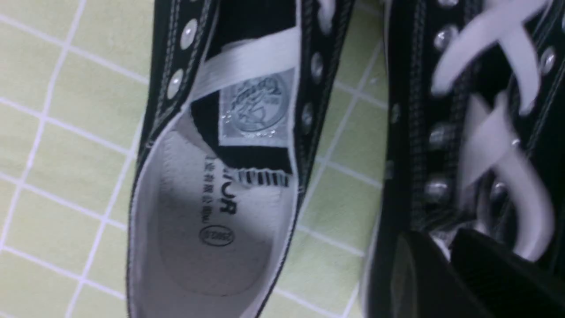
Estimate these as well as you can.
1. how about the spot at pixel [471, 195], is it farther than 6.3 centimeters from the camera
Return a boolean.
true
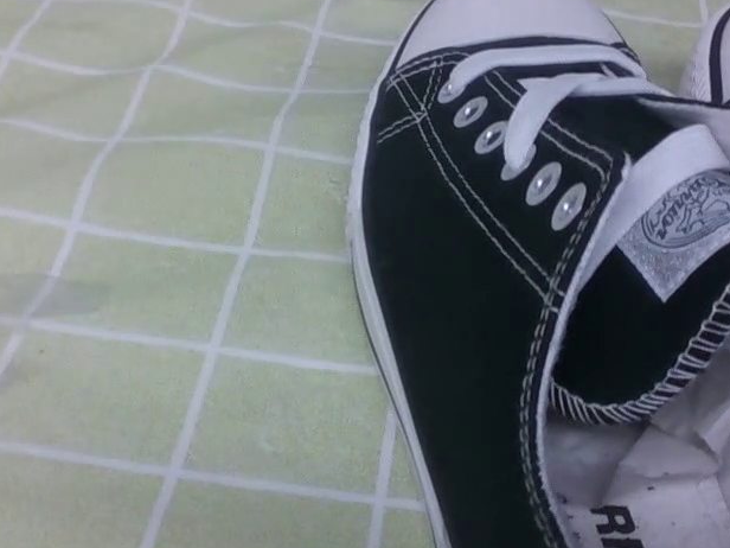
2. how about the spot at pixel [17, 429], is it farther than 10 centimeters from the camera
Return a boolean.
true
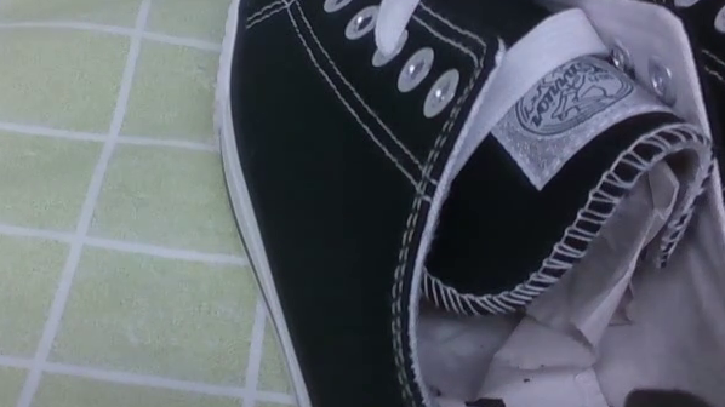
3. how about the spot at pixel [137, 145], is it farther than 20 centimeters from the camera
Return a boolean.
true
